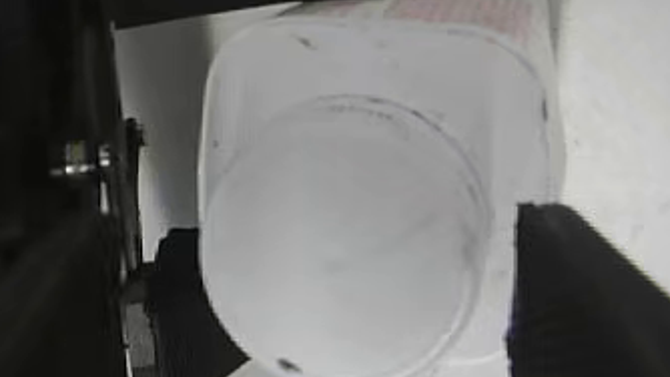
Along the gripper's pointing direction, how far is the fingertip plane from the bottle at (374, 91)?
25mm
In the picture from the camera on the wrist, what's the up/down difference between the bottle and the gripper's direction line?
up: 14mm
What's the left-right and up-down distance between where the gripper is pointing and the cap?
right: 4mm; up: 4mm
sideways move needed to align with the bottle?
right: 8mm
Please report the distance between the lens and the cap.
122mm
